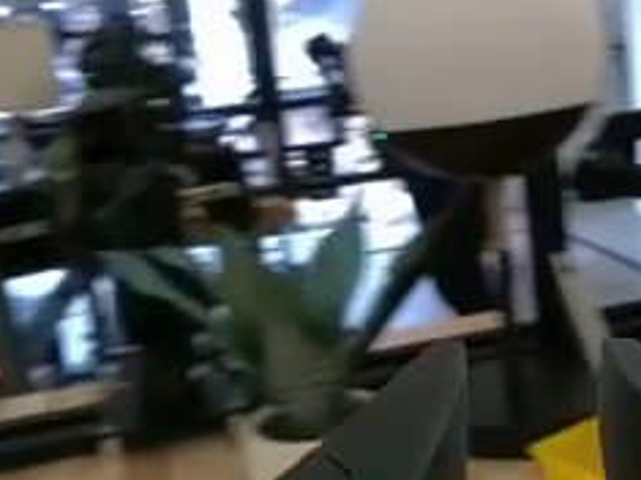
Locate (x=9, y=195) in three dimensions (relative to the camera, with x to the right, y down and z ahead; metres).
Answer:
(-0.215, -0.032, 0.661)

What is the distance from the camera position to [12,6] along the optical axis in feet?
13.625

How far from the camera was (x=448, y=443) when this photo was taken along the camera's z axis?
0.256 ft

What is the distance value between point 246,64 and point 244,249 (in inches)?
145.09

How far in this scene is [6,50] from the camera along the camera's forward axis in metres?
2.162

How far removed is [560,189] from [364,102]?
21.4 cm

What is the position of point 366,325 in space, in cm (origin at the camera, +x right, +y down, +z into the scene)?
(3.4, 6.0, 62.3)

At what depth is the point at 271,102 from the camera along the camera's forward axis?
392.8 centimetres

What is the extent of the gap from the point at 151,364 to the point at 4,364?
1.491 metres

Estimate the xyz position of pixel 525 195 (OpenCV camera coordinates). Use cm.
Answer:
(18.1, -4.0, 76.5)

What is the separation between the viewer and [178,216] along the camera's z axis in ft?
2.079

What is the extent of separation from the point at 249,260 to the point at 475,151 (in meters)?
0.186

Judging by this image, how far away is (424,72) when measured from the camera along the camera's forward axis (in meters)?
0.622

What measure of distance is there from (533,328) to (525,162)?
0.222 m

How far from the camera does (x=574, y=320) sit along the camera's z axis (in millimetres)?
793

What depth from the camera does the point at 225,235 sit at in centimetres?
60.3

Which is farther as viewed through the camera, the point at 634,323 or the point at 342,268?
the point at 634,323

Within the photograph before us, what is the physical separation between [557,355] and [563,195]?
146 millimetres

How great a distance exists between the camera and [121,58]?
755 millimetres
